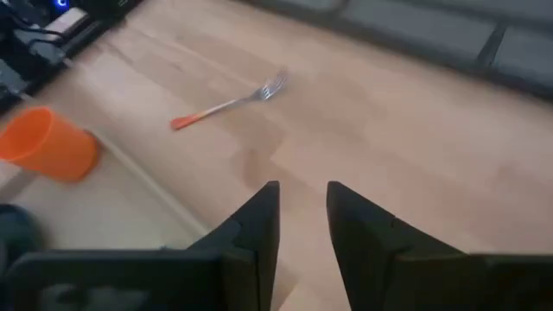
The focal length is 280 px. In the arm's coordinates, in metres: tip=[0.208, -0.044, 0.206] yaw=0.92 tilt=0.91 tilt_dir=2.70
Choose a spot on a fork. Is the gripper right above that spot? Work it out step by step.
Fork: at (230, 103)
Where the gripper would land: (339, 273)
Error right in the picture: about -0.142 m
Error up in the picture: about 0.254 m
Picture right, in the arm's axes = (cos(yaw), sin(yaw)) = (cos(0.92), sin(0.92)) = (0.606, 0.796)
Picture up, in the arm's axes = (-sin(yaw), cos(yaw)) = (-0.796, 0.606)
Move = error right * picture right + error up * picture up = -0.142 * (0.606, 0.796) + 0.254 * (-0.796, 0.606) = (-0.288, 0.041) m
Target = tip + move = (0.208, -0.044) + (-0.288, 0.041) = (-0.080, -0.003) m
Distance to move = sqrt((-0.288)^2 + 0.041^2) = 0.291 m
Lined up (within 0.02 m)? 0.291 >= 0.02, so no
